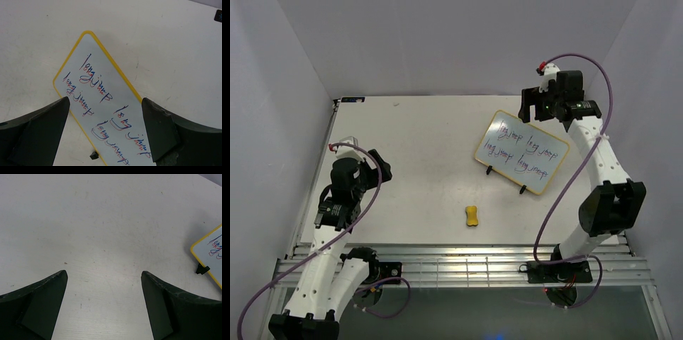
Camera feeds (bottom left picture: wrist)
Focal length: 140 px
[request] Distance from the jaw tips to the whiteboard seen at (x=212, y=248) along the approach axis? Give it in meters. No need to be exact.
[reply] about 0.21 meters
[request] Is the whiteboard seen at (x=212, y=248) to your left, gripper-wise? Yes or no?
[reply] no
